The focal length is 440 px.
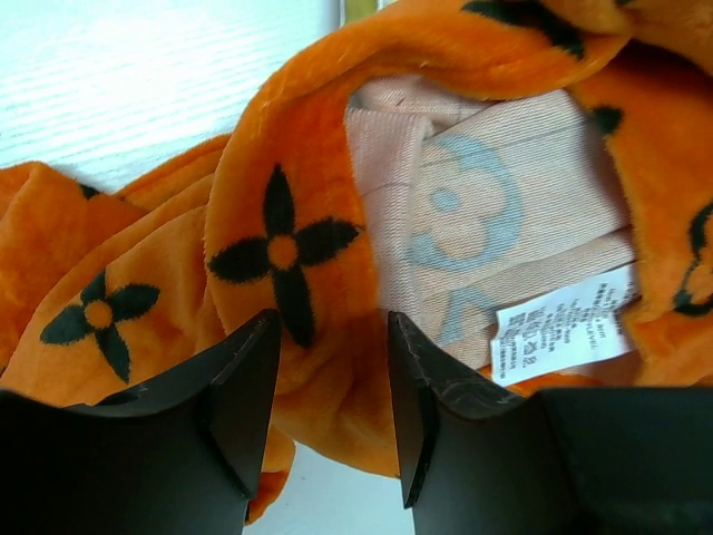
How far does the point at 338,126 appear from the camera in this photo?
15.0 centimetres

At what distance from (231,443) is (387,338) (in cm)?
7.8

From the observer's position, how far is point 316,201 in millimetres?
152

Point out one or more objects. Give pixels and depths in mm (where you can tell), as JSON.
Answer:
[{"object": "white label", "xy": [563, 328]}, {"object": "orange pillowcase", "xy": [280, 251], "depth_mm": 154}]

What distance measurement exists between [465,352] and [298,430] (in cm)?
7.3

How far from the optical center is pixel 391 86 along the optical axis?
151 millimetres

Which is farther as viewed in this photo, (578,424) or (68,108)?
(68,108)

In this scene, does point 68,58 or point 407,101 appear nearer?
point 407,101

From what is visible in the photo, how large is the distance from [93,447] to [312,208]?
113mm

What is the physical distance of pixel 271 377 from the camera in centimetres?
13.9

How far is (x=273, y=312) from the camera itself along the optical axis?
14.5 centimetres

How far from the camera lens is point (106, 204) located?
0.694 feet

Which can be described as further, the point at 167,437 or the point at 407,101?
the point at 407,101

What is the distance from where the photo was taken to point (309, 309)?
0.158m

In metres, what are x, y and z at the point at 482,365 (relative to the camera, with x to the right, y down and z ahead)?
(0.057, 0.039, 0.184)

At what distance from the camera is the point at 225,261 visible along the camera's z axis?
0.149m

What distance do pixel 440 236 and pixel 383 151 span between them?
0.037 metres

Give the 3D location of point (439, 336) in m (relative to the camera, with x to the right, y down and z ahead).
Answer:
(0.035, 0.025, 0.169)
